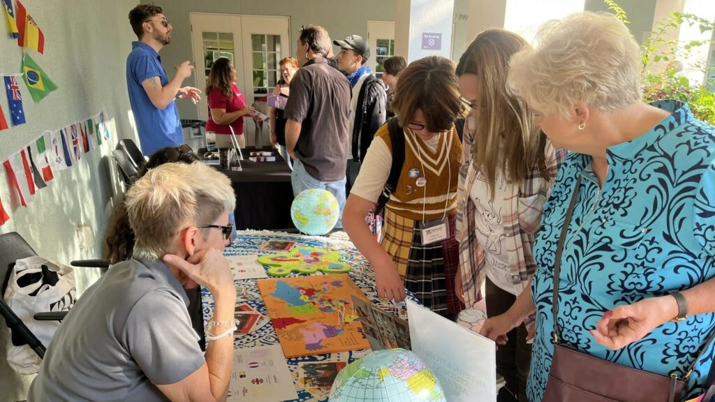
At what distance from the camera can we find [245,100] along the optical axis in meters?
7.84

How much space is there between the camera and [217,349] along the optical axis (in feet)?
3.35

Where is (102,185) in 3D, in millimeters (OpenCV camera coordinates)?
(-1941, -114, 3535)

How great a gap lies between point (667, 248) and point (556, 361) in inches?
12.4

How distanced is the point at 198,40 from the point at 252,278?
22.2ft

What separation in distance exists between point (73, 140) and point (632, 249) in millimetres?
2959

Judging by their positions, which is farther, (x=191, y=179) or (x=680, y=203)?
(x=191, y=179)

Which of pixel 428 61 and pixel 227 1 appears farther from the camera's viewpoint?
pixel 227 1

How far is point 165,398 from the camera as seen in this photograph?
0.98 meters

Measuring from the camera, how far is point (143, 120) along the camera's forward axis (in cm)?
316

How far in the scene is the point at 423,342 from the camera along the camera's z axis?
896 mm

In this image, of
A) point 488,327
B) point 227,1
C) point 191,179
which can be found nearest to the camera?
point 191,179

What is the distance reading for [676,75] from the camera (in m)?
3.45

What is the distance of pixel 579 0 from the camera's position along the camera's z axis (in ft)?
11.8

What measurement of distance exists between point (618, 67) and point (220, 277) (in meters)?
0.92

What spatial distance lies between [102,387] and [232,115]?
3.81 meters

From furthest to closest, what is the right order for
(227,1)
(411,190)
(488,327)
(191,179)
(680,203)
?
1. (227,1)
2. (411,190)
3. (488,327)
4. (191,179)
5. (680,203)

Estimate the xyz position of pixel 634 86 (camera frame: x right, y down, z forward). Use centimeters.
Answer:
(52, -22, 87)

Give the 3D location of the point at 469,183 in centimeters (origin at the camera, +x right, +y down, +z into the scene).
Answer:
(35, -6, 146)

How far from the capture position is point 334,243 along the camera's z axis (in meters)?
2.14

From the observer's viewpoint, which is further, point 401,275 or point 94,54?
point 94,54

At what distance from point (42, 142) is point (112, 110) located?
2.18 m

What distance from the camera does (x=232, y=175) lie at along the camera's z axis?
11.6ft
